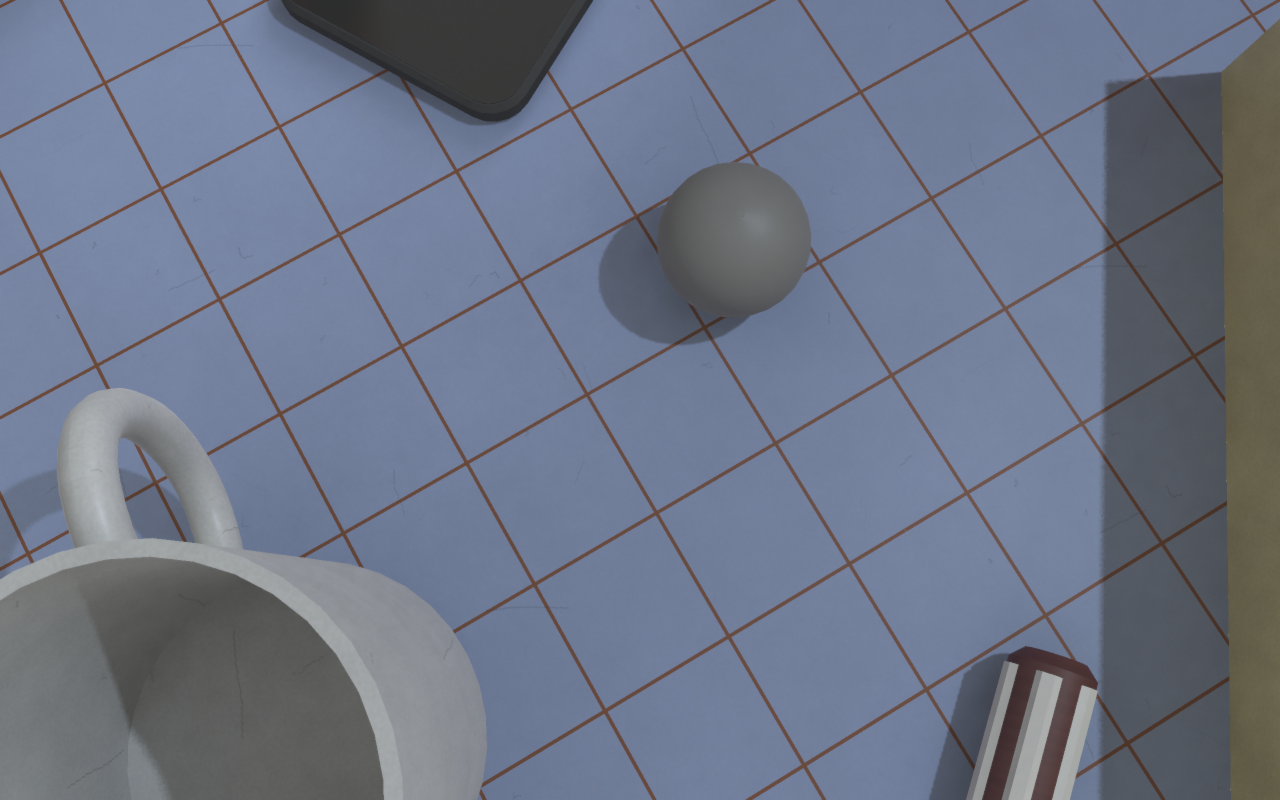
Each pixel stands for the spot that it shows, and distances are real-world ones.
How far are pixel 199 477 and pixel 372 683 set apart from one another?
94 mm

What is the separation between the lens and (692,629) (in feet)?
0.875

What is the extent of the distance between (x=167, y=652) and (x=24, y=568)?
3.67 inches

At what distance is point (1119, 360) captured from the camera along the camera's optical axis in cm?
28.0

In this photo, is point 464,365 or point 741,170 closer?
point 741,170

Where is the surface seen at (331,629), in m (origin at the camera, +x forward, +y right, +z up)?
(0.174, -0.050, -0.037)

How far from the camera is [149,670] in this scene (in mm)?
260

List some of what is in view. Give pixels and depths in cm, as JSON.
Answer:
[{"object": "mug", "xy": [216, 653], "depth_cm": 26.2}]

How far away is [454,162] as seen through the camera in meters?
0.289

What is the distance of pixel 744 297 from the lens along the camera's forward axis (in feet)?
0.835

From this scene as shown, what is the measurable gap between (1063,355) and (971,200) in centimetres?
4.7

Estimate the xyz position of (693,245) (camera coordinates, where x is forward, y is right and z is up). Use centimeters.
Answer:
(25.0, 1.2, 3.6)

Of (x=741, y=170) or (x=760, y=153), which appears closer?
(x=741, y=170)

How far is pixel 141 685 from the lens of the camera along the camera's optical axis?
259 millimetres

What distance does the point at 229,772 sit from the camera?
0.842ft

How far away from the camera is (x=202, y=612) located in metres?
0.264

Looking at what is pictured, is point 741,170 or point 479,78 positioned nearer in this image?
point 741,170

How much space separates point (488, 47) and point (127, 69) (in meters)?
0.100
